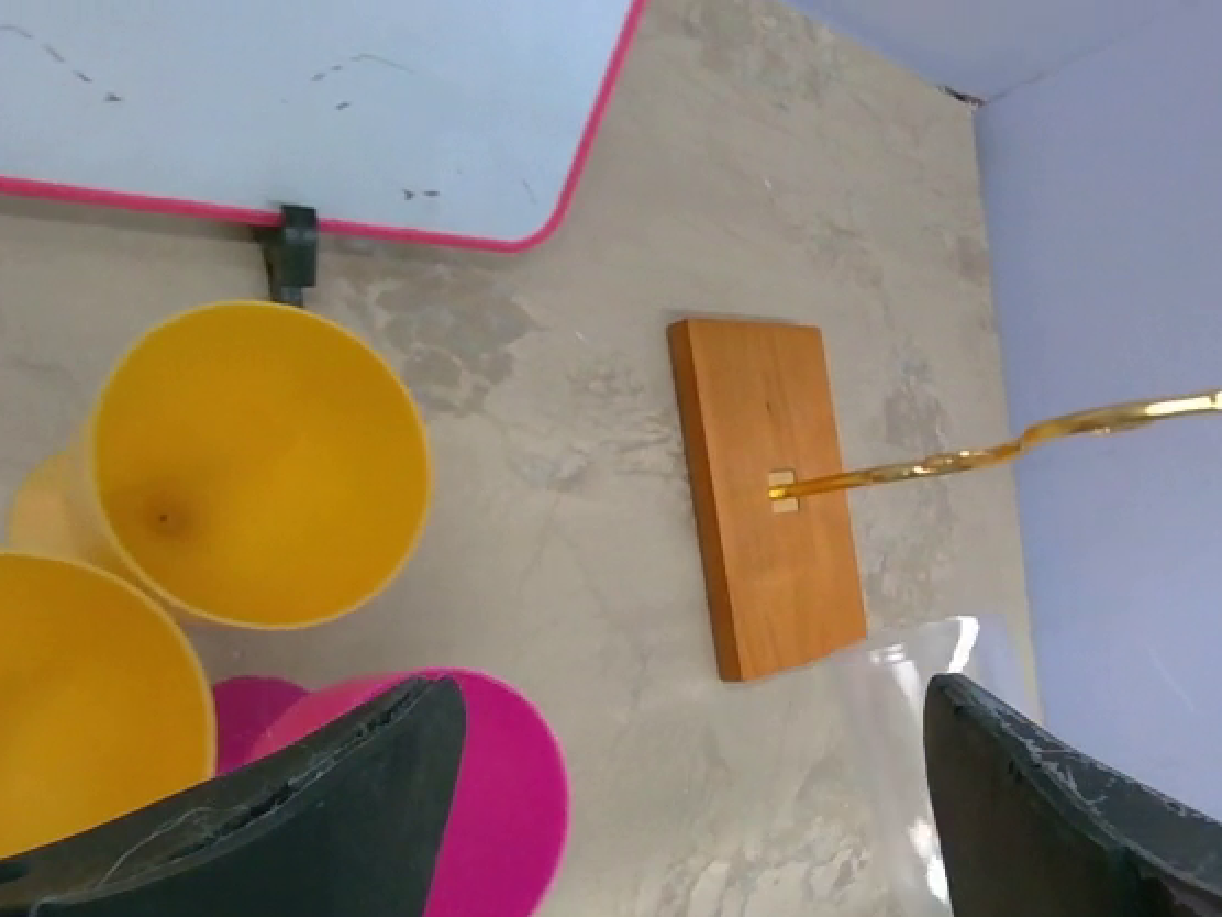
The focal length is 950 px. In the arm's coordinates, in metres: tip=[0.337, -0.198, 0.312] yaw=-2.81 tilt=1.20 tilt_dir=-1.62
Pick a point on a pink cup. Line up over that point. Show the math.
Pink cup: at (508, 821)
Where the gripper would land: (168, 719)
Gap right in the picture ≈ 0.065 m
Gap up in the picture ≈ -0.032 m
Picture right, in the arm's axes = (cos(yaw), sin(yaw)) = (cos(-2.81), sin(-2.81)) = (-0.946, -0.326)
Picture up, in the arm's axes = (-sin(yaw), cos(yaw)) = (0.326, -0.946)
Move = gap right × picture right + gap up × picture up = 0.065 × (-0.946, -0.326) + (-0.032) × (0.326, -0.946) = (-0.072, 0.009) m
New position = tip + move = (0.337, -0.198) + (-0.072, 0.009) = (0.265, -0.189) m
Distance to move = √((-0.072)² + 0.009²) = 0.073 m
Lined up to begin with (within 0.02 m)? 0.073 ≥ 0.02, so no
